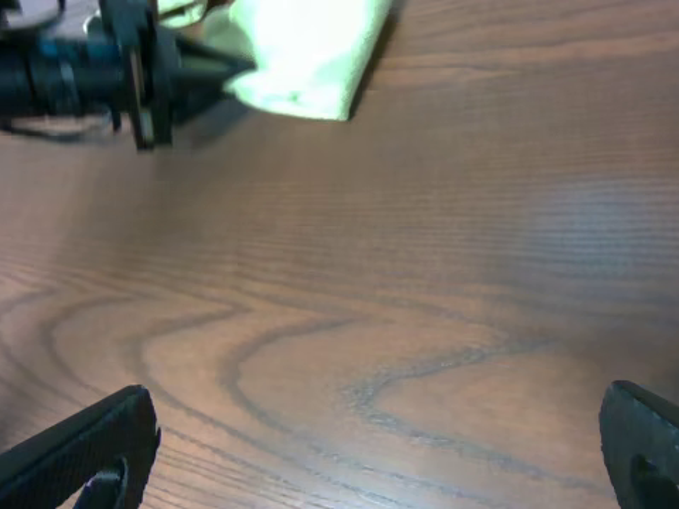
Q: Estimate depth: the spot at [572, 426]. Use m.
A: Approximately 0.204 m.
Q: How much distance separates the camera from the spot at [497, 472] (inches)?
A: Depth: 8.3 in.
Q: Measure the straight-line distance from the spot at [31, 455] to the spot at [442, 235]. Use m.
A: That's roughly 0.235 m.
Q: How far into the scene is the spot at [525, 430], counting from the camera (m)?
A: 0.212 m, roughly.
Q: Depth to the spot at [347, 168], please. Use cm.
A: 33.1 cm from the camera.
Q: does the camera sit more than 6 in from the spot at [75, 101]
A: Yes.
